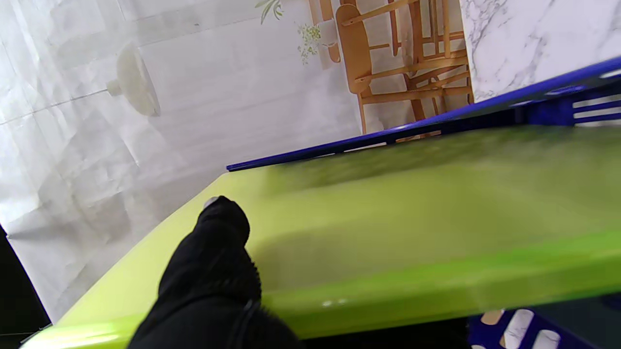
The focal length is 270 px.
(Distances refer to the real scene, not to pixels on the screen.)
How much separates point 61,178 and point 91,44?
0.305 metres

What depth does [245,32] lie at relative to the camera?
54.6 cm

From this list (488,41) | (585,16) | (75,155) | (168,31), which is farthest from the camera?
(75,155)

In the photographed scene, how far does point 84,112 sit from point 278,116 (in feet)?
1.360

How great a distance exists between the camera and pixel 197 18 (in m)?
0.528

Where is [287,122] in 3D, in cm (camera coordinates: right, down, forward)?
(-4.0, -14.3, 60.8)

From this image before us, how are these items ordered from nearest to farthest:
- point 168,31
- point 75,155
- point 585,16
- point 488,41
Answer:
point 585,16 → point 488,41 → point 168,31 → point 75,155

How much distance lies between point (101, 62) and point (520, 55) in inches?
27.48

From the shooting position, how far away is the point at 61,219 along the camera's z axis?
0.635 metres

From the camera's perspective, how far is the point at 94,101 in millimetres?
556

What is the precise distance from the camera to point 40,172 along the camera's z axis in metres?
0.601

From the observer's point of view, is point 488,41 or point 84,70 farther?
point 84,70

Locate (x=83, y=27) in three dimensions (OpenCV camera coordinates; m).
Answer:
(-0.446, -0.318, 0.526)

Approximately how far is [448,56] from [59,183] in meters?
0.913

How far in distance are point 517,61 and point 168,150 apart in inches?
24.02

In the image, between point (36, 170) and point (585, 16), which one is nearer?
point (585, 16)

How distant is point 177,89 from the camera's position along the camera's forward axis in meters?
0.558

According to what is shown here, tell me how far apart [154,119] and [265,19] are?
0.314 metres

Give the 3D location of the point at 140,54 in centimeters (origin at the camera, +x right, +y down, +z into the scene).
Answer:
(-33.4, -26.7, 53.5)

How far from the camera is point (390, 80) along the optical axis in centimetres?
59.0

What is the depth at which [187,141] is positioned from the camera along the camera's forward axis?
0.588 metres

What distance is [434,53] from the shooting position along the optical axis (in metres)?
0.570

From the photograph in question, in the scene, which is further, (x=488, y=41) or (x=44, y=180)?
(x=44, y=180)
